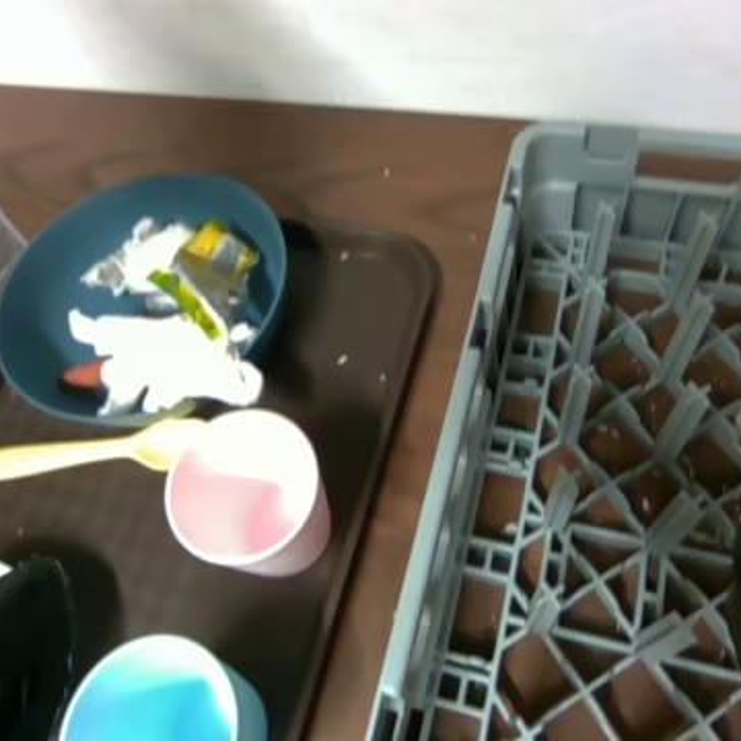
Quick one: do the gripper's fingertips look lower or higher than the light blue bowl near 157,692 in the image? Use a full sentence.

In the image, the gripper's fingertips appear higher than the light blue bowl near 157,692.

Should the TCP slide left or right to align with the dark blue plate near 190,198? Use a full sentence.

Relative to the gripper, the dark blue plate near 190,198 is on the left.

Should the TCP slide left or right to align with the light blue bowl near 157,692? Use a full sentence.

Relative to the gripper, the light blue bowl near 157,692 is on the left.

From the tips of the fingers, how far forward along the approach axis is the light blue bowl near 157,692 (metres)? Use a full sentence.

Along where the gripper points, the separation between its tips and the light blue bowl near 157,692 is 0.159m.

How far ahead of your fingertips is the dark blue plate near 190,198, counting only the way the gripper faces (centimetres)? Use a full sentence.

Counting only the direction the gripper points, the dark blue plate near 190,198 is ahead of the jaw tips by 41.3cm.

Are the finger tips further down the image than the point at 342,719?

No.

